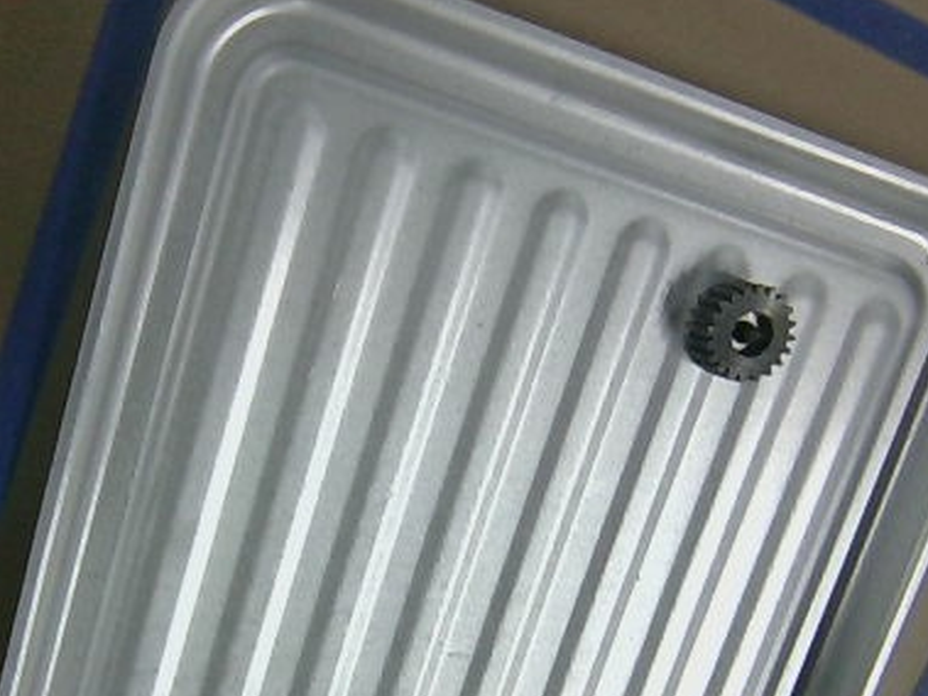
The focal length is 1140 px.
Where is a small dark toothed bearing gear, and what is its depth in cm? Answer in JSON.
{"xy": [740, 322], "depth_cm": 25.2}
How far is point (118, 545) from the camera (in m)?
0.249
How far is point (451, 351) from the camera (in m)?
0.250
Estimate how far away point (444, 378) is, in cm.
25.2
